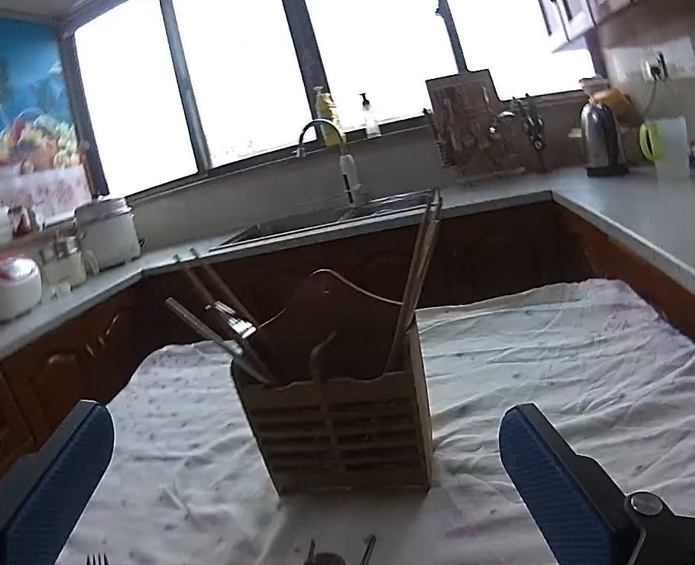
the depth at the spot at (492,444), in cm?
38.4 cm

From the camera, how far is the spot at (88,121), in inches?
85.6 in

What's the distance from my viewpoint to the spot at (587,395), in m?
0.408 m

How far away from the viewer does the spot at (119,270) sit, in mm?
1705 mm

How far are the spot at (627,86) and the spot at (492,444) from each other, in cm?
194.0 cm

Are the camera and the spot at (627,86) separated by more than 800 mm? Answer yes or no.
yes

